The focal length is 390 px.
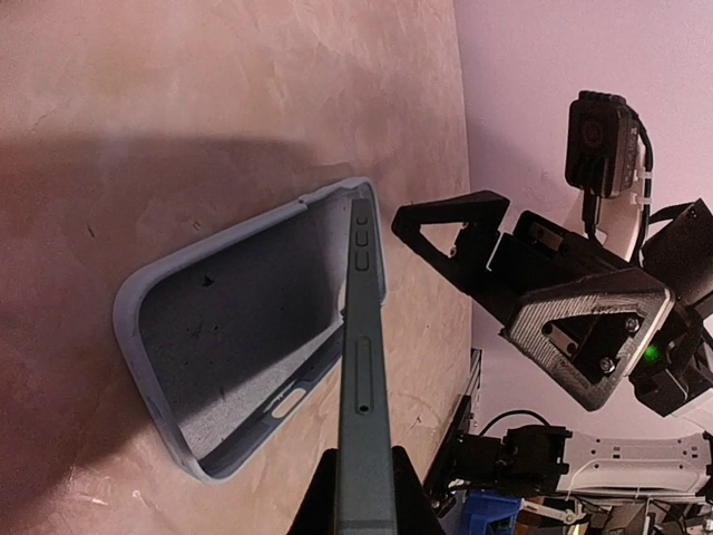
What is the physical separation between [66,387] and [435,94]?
0.361m

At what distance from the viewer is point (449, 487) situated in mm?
421

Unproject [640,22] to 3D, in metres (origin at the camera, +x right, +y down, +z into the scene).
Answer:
(0.401, -0.348, 0.379)

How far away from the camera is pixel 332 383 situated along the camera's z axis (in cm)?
19.9

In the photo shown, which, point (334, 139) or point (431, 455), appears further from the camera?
point (431, 455)

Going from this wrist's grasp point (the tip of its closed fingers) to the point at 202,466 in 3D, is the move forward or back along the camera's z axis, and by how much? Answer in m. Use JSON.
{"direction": "forward", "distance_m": 0.019}

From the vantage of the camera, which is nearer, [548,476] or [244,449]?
[244,449]

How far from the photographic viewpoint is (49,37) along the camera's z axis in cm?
6.4

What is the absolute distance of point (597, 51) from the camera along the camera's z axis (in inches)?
16.72

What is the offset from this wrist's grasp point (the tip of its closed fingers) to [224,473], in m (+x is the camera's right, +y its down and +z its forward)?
(-0.047, 0.019, 0.022)

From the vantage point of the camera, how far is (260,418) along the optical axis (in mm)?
142

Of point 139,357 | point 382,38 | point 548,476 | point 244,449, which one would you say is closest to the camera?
point 139,357

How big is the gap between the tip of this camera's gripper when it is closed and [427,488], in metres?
0.352

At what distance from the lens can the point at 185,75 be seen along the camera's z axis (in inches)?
4.16

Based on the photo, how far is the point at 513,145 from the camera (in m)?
0.522

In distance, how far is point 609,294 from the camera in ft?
0.426

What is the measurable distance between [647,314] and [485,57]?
49.7 cm

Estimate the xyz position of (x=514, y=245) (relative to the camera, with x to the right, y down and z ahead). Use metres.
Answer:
(0.096, -0.014, 0.228)

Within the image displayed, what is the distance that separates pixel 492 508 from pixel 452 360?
0.437 m

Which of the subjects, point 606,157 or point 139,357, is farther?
point 606,157

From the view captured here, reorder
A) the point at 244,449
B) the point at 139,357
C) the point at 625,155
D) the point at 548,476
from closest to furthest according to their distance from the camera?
1. the point at 139,357
2. the point at 244,449
3. the point at 625,155
4. the point at 548,476

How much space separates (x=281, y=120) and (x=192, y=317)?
8.6 centimetres

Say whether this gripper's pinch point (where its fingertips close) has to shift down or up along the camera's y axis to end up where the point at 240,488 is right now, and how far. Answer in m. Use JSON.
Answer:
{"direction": "down", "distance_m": 0.037}

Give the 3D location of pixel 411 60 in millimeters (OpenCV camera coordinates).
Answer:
(43, -167, 286)

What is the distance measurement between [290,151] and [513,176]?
1.519ft

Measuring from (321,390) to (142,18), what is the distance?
0.175m

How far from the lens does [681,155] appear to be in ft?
1.337
